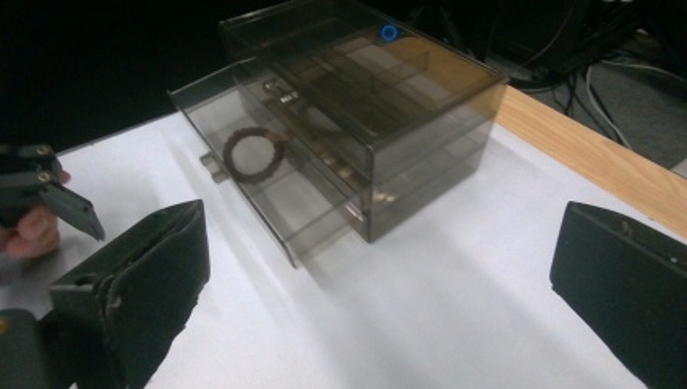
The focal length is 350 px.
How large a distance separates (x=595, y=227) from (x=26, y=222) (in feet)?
0.969

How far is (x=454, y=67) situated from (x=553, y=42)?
52.10 inches

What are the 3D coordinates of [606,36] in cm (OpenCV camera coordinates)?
(107.2, -64.1, 142.0)

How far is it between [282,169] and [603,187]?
1.022 ft

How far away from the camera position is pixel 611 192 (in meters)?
0.333

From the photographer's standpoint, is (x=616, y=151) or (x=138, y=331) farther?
(x=616, y=151)

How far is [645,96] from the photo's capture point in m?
1.364

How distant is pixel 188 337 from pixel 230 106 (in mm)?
271

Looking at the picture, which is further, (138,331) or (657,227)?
(657,227)

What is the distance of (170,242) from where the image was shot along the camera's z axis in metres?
0.070

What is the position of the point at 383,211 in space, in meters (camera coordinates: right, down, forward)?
(0.031, 0.013, 0.271)

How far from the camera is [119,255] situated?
0.062 metres

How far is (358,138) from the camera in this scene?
22.0 cm

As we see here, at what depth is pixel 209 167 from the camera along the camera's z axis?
0.290 m

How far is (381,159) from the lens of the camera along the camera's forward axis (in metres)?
0.225

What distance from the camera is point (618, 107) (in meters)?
1.331

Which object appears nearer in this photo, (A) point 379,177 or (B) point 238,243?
(A) point 379,177
